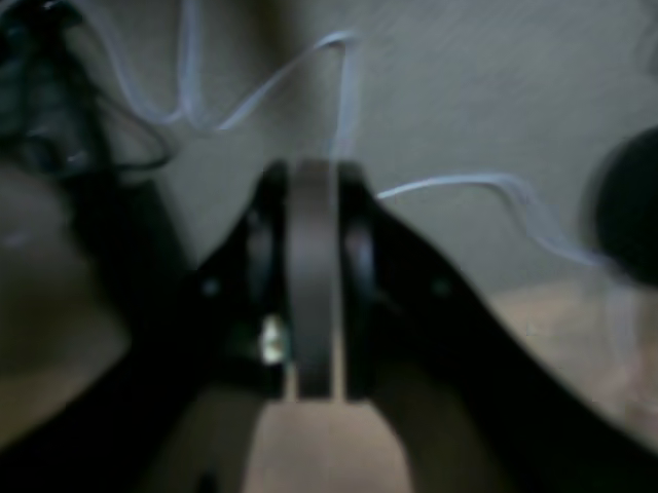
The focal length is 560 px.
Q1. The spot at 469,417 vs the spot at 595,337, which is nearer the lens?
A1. the spot at 469,417

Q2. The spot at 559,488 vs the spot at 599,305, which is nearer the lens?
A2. the spot at 559,488

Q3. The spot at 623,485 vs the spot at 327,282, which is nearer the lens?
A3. the spot at 623,485

